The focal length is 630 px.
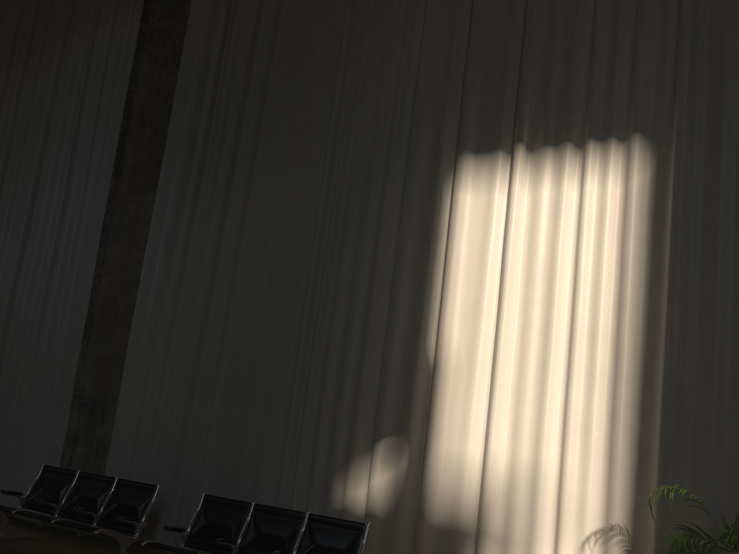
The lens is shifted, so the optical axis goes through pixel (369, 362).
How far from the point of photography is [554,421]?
551 cm

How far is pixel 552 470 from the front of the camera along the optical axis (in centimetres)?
544

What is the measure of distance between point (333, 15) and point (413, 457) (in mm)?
5221

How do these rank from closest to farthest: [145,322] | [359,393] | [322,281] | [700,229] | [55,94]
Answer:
1. [700,229]
2. [359,393]
3. [322,281]
4. [145,322]
5. [55,94]

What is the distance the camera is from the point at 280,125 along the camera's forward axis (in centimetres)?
747

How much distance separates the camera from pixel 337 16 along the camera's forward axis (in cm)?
738

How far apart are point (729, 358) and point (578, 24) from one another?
343 cm

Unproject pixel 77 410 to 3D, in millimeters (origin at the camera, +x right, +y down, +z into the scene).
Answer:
(-3881, 640, 8433)

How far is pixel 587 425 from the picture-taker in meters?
5.33

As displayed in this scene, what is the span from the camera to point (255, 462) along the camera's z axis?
683 centimetres

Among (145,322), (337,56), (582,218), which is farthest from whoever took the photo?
(145,322)

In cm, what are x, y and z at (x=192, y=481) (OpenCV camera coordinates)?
(-200, 134, 716)

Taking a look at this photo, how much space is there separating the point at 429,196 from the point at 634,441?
120 inches

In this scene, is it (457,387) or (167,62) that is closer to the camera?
(457,387)

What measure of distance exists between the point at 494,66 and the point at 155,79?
507 cm

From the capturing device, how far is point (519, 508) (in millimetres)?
5468

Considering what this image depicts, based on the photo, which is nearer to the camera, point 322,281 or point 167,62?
point 322,281

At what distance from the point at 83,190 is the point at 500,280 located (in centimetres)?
627

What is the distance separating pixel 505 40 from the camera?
20.8ft

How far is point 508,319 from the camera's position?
5776mm

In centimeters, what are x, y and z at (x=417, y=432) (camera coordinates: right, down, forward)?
(46, 67, 605)

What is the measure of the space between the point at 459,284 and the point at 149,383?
4057 mm
